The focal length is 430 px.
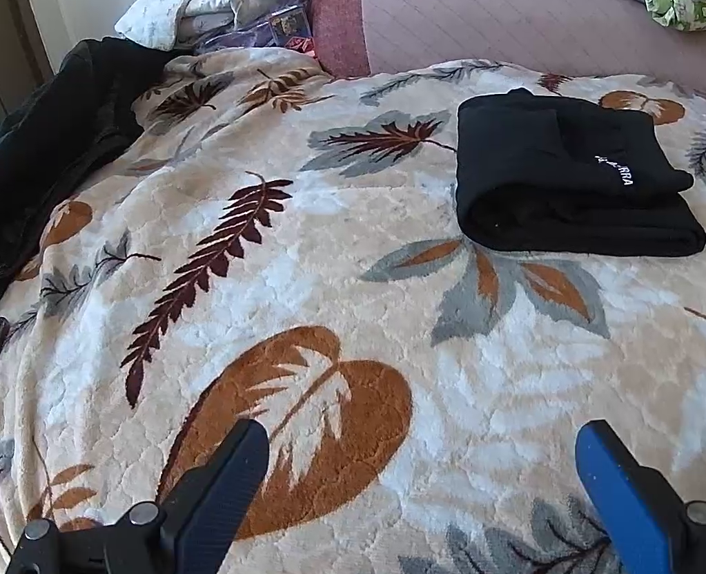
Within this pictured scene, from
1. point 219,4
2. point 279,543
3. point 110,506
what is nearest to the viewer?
point 279,543

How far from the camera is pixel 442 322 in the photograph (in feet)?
0.78

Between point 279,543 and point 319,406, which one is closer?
point 279,543

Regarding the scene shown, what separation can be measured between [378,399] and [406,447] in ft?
0.10

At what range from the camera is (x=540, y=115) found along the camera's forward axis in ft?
0.95

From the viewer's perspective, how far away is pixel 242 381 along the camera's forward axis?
232 millimetres

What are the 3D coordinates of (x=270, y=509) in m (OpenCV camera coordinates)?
(-0.042, 0.103, 0.178)

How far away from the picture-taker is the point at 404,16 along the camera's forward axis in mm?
537

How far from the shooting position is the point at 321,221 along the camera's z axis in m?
0.32

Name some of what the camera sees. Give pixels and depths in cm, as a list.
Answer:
- folded black pants (570, 180): 24.1 cm
- cream leaf-patterned plush blanket (356, 270): 28.2 cm
- pink padded headboard (528, 21): 49.3 cm

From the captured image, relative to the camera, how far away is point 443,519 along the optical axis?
16.1 centimetres

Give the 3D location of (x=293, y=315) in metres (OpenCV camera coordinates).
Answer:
(-0.037, 0.017, 0.262)

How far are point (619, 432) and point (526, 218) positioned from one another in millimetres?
152

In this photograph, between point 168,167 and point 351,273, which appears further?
point 168,167

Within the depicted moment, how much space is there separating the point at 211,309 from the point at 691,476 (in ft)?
0.99

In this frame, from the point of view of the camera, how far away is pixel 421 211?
1.027ft

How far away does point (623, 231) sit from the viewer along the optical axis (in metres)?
0.24

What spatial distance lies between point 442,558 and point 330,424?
0.279 feet
